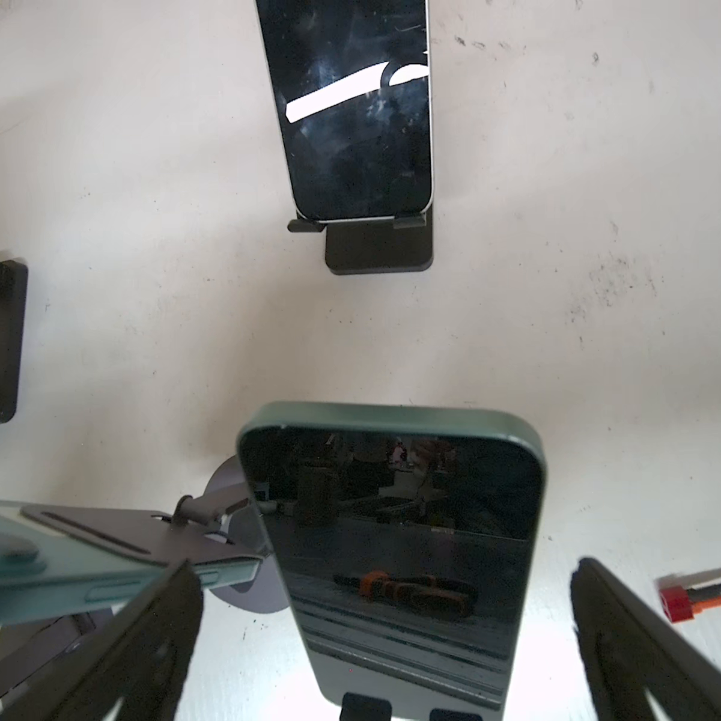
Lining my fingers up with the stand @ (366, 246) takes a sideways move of 0.012 m to the left.
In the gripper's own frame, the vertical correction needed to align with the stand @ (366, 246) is 0.026 m up.
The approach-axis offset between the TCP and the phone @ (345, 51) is 0.151 m.
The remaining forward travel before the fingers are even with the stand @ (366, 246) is 0.209 m.
